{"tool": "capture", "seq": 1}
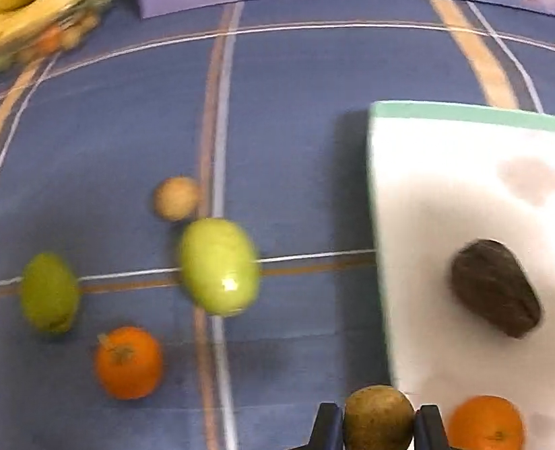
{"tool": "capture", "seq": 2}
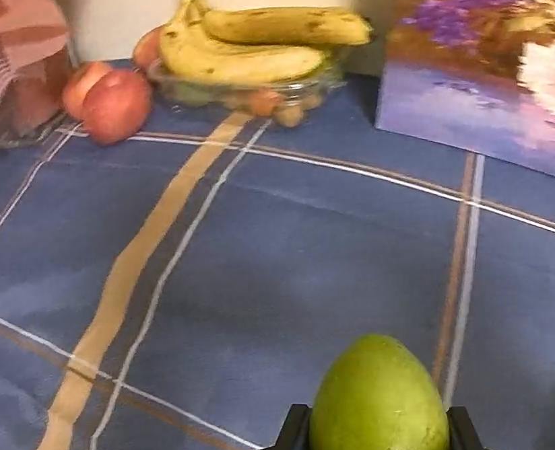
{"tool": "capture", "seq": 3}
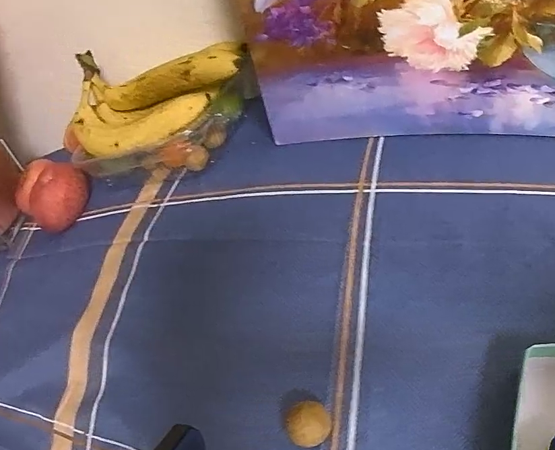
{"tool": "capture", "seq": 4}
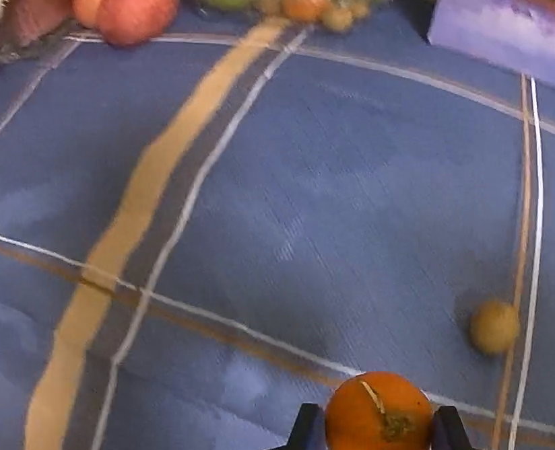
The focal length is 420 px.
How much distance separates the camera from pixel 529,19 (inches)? 10.7 inches
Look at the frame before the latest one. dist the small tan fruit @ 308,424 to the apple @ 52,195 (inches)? 14.8 inches
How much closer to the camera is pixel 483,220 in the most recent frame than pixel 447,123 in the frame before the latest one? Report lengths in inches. 4.5 inches
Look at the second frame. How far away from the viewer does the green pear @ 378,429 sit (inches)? 3.3 inches
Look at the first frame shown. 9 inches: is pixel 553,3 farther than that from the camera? yes
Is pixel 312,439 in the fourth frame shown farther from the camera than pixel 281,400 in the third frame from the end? no
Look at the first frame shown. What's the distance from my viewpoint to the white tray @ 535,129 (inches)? 9.5 inches
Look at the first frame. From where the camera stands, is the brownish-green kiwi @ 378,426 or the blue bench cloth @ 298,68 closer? the brownish-green kiwi
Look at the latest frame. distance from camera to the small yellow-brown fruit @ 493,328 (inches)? 6.7 inches
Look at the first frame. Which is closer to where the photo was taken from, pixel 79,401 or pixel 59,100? pixel 79,401
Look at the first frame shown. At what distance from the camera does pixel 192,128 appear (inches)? 11.2 inches
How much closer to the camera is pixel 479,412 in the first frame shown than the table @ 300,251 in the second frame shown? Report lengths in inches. 5.5 inches
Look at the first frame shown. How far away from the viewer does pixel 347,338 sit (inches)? 7.9 inches
